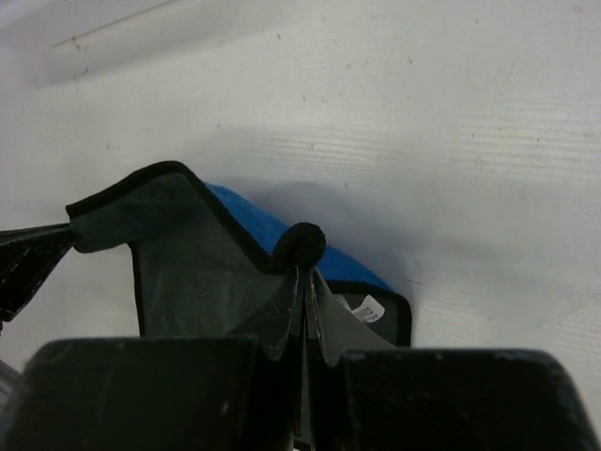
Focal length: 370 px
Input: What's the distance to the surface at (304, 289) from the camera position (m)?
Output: In this image, the depth of the surface at (304, 289) is roughly 0.116 m.
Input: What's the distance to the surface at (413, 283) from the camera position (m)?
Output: In this image, the depth of the surface at (413, 283) is roughly 0.256 m.
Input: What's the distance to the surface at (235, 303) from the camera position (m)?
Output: In this image, the depth of the surface at (235, 303) is roughly 0.335 m.
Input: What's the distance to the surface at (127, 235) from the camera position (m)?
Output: In this image, the depth of the surface at (127, 235) is roughly 0.341 m.
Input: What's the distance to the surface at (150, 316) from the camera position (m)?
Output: In this image, the depth of the surface at (150, 316) is roughly 0.394 m.
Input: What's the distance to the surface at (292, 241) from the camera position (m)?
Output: In this image, the depth of the surface at (292, 241) is roughly 0.144 m.
